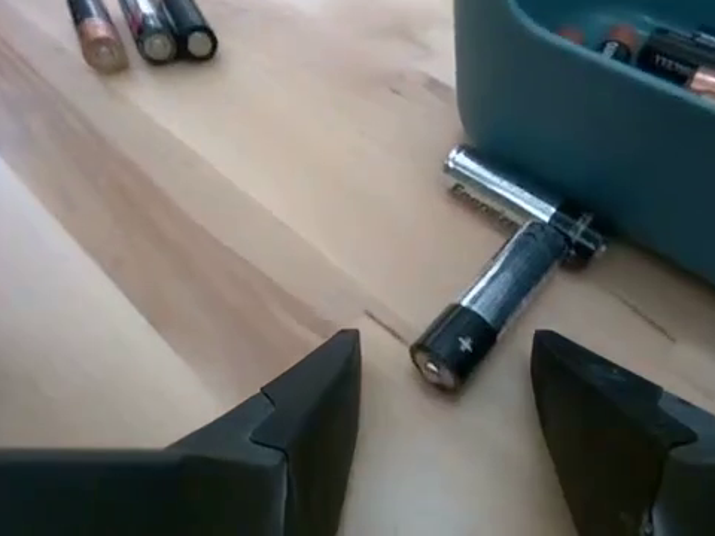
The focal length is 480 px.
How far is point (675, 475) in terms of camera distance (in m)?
0.055

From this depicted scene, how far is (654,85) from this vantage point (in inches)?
3.56

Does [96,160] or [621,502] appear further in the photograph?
[96,160]

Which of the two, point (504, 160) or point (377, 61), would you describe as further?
point (377, 61)

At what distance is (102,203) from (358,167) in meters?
0.078

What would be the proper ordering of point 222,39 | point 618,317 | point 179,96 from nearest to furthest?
1. point 618,317
2. point 179,96
3. point 222,39

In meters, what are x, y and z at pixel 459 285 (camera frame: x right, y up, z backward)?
(0.027, -0.005, -0.128)

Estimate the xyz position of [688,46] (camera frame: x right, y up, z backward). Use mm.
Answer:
(121, 81, -166)

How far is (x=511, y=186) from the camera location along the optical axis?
13.3 centimetres

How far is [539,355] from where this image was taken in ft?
0.315

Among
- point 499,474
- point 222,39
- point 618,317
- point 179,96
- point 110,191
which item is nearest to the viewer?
point 499,474

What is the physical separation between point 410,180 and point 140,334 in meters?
0.088

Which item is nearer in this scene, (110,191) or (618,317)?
(618,317)

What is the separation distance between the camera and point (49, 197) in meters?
0.153

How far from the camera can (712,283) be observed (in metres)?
0.114

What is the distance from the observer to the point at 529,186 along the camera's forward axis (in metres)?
0.132

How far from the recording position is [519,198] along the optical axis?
131mm

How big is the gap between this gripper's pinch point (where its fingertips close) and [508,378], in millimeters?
18

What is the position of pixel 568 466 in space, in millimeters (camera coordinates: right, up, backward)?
(38, -36, -84)

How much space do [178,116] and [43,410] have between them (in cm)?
10.6

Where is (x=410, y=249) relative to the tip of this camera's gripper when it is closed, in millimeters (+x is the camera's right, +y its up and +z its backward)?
(-5, 24, -28)

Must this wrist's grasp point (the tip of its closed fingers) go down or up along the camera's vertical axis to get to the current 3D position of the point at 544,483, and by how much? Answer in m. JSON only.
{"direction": "down", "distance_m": 0.026}

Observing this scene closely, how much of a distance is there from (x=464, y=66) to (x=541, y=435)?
0.322 ft

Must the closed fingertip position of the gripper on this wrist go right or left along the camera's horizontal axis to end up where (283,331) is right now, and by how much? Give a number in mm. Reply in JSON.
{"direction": "left", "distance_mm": 38}

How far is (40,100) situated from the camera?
7.27 inches

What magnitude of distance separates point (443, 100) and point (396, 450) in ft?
0.421
